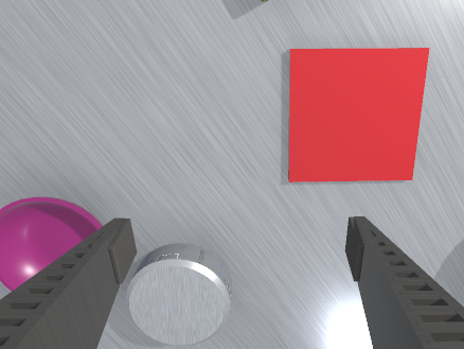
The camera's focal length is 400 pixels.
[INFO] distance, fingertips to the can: 0.190 meters
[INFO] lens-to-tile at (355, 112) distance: 0.296 meters
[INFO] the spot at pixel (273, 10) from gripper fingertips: 0.193 meters
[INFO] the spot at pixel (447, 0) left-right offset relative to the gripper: right: 0.137 meters
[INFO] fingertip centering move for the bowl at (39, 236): left: 0.179 meters, down: 0.103 meters
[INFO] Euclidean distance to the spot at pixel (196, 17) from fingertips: 0.193 meters
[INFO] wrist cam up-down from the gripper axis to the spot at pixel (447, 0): up: 0.070 meters
